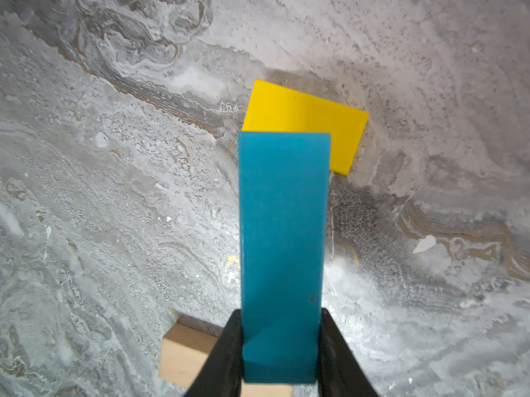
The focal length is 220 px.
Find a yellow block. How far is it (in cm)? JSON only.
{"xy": [282, 109], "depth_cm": 11.5}
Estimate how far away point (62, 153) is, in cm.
16.2
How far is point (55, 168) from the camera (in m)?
0.16
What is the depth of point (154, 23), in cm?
13.8
